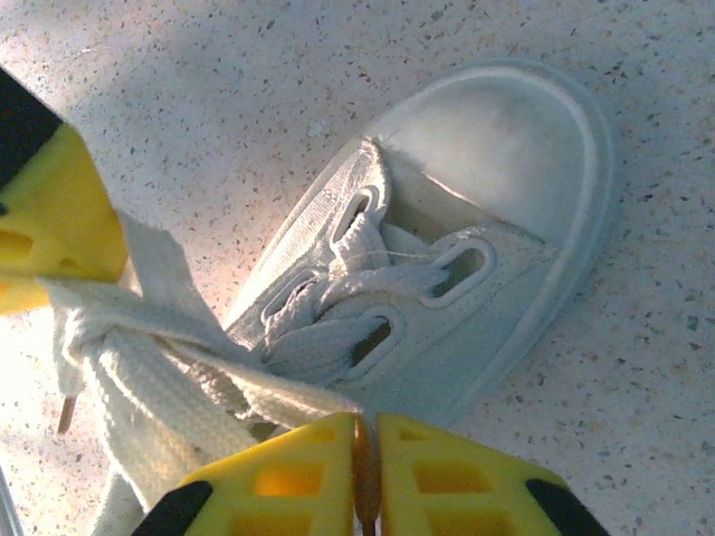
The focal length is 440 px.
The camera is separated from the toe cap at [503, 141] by 0.12 meters.
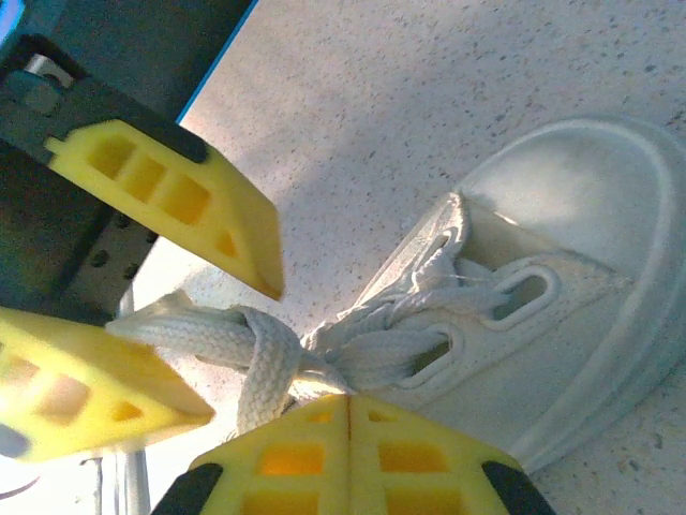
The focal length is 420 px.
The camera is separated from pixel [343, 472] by 0.06 meters.
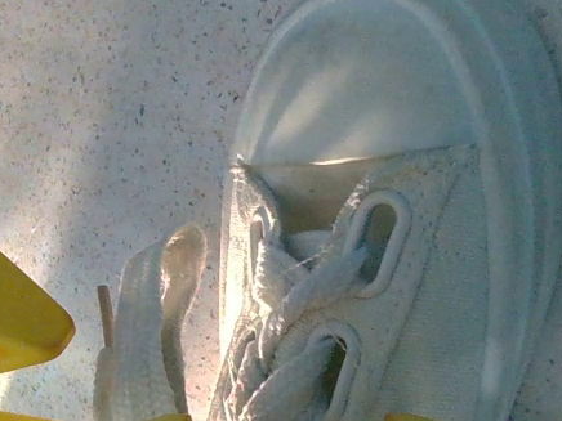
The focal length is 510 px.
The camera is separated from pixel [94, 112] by 0.27 meters.
